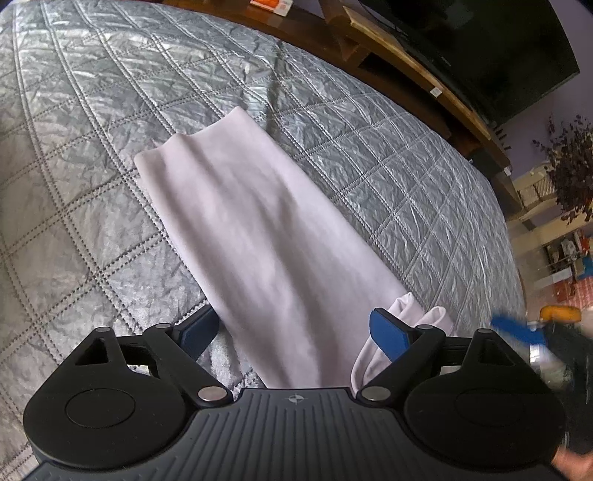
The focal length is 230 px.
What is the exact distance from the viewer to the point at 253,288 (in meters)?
0.151

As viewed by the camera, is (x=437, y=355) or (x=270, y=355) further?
(x=270, y=355)

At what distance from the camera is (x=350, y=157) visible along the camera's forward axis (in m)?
0.251

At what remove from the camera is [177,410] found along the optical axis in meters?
0.046

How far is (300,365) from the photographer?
5.78 inches

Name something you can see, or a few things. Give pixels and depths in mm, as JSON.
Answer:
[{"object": "long pale garment", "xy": [267, 237], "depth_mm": 165}, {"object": "grey quilted bed", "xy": [389, 155], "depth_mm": 302}]

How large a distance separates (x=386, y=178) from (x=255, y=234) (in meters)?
0.189

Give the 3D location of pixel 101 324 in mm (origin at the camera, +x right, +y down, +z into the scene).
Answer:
(-102, 41, 101)

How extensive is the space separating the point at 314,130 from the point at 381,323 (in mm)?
204

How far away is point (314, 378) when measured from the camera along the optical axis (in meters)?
0.148

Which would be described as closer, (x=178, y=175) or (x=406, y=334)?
(x=406, y=334)

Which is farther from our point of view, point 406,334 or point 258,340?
point 258,340

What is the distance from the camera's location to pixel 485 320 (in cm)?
29.6

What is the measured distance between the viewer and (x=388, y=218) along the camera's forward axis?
0.796 ft

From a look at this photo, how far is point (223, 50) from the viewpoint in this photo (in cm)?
23.3

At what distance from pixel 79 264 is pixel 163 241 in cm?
5.6

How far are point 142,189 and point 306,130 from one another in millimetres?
168

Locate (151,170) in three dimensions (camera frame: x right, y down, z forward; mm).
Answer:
(-94, -53, 143)
